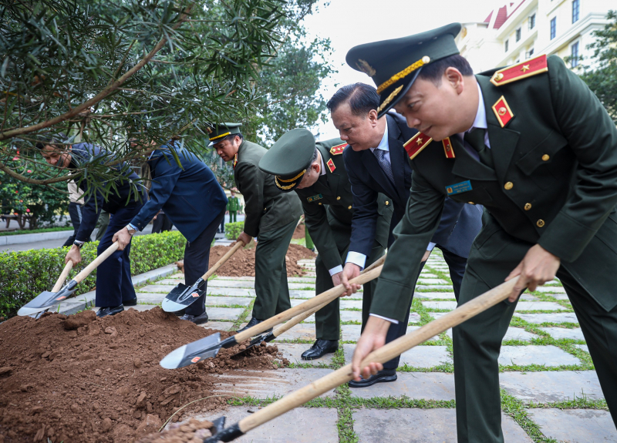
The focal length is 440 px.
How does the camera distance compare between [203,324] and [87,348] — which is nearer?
[87,348]

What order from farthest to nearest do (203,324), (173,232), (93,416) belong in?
(173,232) > (203,324) > (93,416)

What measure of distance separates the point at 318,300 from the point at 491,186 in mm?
1262

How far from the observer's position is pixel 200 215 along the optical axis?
4691 millimetres

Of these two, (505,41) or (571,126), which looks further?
(505,41)

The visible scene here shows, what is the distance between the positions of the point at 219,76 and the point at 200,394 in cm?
189

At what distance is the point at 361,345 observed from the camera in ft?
5.65

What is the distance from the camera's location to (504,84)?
171cm

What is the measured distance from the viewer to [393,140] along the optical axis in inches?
114

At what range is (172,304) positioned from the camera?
12.7ft

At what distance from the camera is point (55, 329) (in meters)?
3.41

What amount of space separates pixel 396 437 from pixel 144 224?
3057mm

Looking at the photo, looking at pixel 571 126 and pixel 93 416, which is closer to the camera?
pixel 571 126

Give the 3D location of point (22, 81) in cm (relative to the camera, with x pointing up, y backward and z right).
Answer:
(55, -172, -113)

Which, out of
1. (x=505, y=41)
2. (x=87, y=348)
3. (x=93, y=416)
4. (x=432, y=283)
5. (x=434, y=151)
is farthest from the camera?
(x=505, y=41)

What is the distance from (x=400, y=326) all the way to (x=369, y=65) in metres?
1.91

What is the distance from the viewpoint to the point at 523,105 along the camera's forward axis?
5.49 feet

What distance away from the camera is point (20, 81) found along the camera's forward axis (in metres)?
1.78

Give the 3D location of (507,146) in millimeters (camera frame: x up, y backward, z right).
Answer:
(292, -1703, 779)

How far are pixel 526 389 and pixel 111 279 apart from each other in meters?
3.87

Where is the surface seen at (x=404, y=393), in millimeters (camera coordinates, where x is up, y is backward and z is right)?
(-1115, -2824, 622)

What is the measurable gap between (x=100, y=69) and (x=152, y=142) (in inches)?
33.6

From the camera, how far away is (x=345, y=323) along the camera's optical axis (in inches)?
179
